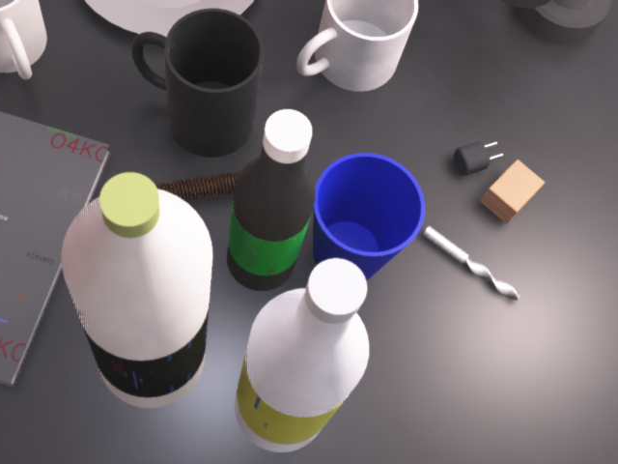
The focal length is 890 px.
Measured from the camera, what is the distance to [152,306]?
49.7cm

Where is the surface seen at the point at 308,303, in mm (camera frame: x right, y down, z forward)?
(0, 37, 462)

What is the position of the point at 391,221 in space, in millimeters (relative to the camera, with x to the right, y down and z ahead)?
(70, -9, 758)

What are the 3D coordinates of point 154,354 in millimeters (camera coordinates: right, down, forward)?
(-99, 78, 565)

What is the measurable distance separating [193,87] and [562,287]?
37.1 cm

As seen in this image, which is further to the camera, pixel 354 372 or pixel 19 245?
pixel 19 245

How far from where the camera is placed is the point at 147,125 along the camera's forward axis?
0.81 m

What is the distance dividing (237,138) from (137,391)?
0.820ft

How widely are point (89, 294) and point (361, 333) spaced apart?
0.17 metres

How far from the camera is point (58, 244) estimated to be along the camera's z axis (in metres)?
0.74

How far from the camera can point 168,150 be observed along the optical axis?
2.647 ft

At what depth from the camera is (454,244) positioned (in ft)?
2.61

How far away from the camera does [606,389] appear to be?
773 mm

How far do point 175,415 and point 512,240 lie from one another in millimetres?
339

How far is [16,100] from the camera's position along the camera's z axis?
2.647 ft

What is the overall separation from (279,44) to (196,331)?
0.38m

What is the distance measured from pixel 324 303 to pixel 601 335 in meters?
0.42

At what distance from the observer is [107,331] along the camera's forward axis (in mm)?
523

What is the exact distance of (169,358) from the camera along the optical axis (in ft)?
1.93
